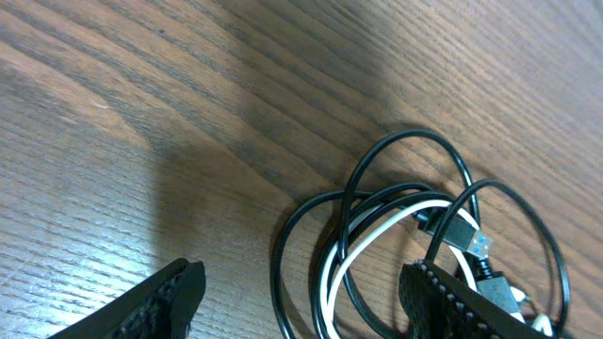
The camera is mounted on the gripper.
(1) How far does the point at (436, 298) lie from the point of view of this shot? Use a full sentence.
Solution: The point at (436, 298) sits 7.9 cm from the camera.
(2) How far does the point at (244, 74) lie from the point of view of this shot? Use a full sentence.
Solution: The point at (244, 74) sits 14.3 cm from the camera.
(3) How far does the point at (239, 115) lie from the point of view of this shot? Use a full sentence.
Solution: The point at (239, 115) sits 14.1 cm from the camera.
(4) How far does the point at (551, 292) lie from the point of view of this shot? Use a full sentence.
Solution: The point at (551, 292) sits 19.9 cm from the camera.
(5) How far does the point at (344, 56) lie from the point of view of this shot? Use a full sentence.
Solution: The point at (344, 56) sits 15.9 cm from the camera.
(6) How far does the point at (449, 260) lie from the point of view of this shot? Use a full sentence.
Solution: The point at (449, 260) sits 17.4 cm from the camera.
